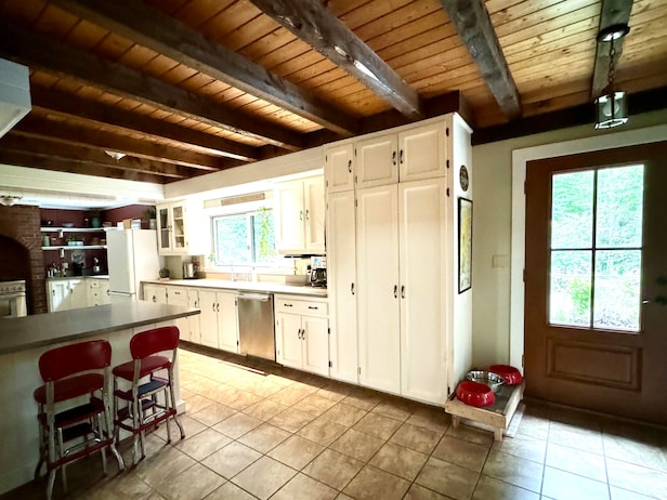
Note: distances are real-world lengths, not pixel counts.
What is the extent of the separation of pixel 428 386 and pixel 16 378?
2851 millimetres

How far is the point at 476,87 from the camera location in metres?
2.44

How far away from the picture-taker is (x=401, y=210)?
8.91 ft

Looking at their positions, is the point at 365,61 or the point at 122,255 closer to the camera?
the point at 365,61

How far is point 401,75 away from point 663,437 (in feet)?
10.2

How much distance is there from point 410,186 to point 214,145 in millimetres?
2034

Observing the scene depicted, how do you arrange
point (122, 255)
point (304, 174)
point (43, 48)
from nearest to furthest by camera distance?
1. point (43, 48)
2. point (304, 174)
3. point (122, 255)

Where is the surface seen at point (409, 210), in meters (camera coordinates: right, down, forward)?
(0.63, -0.33, 2.68)

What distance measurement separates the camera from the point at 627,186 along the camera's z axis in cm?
244

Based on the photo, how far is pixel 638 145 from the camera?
2384 mm

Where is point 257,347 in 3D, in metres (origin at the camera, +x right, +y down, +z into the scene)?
(-0.92, 1.17, 3.80)

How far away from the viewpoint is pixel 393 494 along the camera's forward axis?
1.81 meters

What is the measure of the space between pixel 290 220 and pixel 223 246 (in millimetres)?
1856

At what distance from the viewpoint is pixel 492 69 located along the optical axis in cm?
190

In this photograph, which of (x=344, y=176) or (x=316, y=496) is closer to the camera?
(x=316, y=496)

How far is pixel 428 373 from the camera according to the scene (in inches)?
105

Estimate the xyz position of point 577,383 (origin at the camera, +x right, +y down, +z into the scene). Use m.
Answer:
(1.98, 1.09, 2.63)

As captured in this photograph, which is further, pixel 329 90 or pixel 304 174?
pixel 304 174

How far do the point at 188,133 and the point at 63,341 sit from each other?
2.02m

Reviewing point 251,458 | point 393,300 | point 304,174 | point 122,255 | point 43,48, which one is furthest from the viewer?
point 122,255

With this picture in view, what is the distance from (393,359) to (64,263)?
7.47m

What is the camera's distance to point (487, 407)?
7.68ft

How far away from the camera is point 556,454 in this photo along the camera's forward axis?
212 centimetres
